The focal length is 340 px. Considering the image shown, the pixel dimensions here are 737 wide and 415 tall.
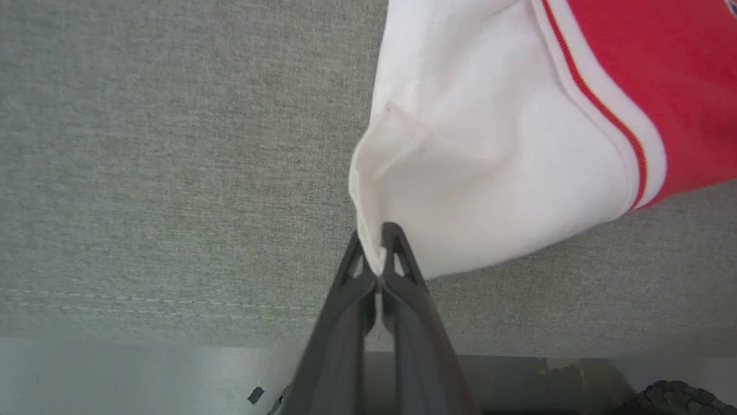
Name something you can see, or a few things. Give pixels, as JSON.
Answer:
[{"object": "dark tyre", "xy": [693, 411]}]

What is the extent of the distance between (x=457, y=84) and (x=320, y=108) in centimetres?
5.3

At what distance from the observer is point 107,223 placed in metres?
0.134

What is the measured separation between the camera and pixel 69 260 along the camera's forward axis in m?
0.137

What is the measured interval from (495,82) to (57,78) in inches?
6.42

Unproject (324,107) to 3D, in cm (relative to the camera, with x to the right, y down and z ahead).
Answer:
(-1.7, -3.9, 12.9)

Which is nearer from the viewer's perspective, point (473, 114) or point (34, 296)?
point (473, 114)

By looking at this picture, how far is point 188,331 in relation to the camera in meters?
0.149

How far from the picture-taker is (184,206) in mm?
133

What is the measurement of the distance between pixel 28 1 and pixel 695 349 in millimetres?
340

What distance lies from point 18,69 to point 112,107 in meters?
0.039

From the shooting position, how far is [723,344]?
163 millimetres

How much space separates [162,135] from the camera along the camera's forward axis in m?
0.128

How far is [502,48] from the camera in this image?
0.400 feet

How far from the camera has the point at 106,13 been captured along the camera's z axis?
0.123 m

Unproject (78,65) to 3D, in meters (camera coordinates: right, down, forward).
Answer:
(-0.108, -0.052, 0.124)
